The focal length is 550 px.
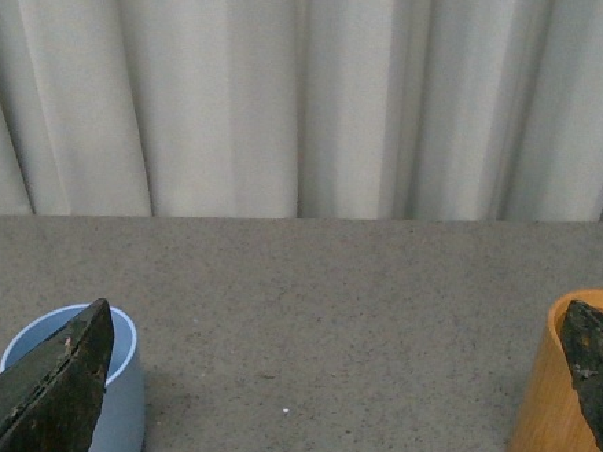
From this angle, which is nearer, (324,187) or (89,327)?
(89,327)

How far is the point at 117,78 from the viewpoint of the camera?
1.776 feet

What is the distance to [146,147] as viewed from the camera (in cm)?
61.3

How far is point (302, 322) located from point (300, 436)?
114 mm

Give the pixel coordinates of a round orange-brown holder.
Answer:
(563, 433)

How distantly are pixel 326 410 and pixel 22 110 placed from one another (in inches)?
17.49

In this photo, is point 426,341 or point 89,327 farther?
point 426,341

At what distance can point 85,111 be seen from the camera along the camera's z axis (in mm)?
549

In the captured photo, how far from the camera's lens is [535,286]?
0.545 meters

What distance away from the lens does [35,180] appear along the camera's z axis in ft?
2.042

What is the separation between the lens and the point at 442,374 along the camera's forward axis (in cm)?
45.3

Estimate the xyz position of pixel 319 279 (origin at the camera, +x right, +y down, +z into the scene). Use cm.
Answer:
(1.7, 5.3, 54.7)

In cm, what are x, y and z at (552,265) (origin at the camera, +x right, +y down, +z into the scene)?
(25.8, 4.0, 57.2)

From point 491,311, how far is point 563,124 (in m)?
0.242

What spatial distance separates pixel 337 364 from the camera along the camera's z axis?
1.507 feet

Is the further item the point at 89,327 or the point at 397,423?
the point at 397,423

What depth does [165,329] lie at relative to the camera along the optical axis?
487 millimetres

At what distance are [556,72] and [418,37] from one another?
161mm
